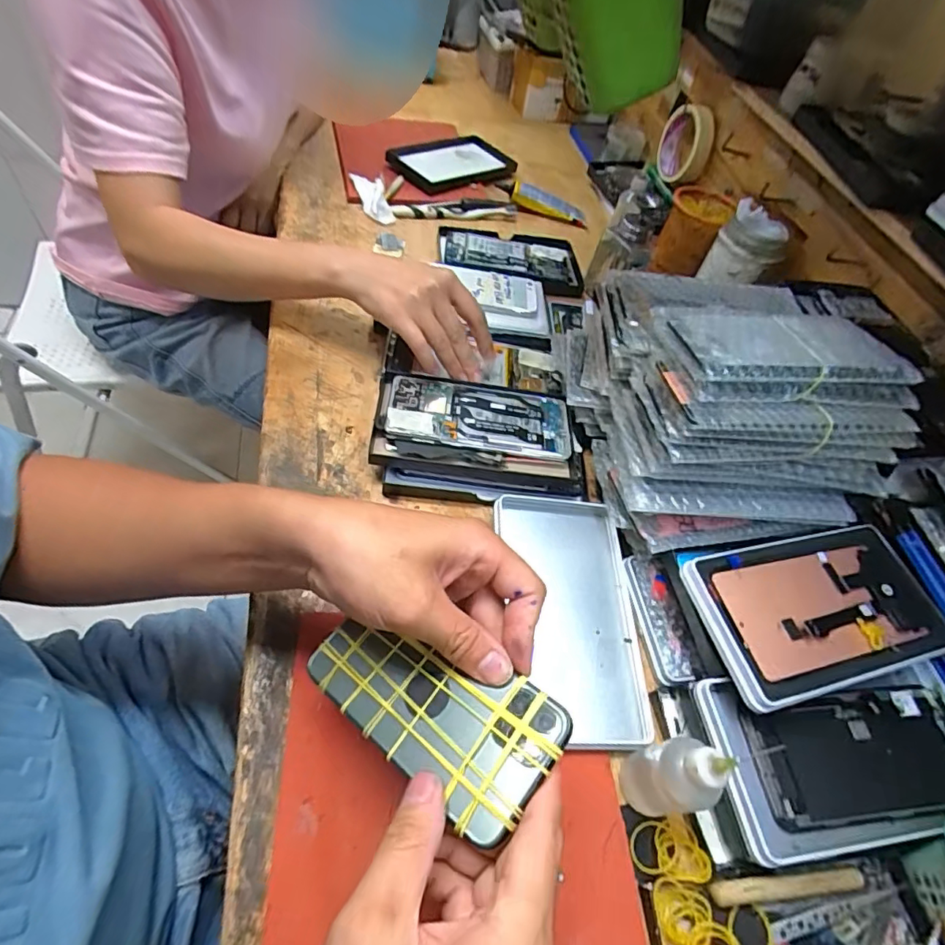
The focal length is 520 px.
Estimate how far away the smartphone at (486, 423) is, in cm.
46.4
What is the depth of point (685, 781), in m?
0.270
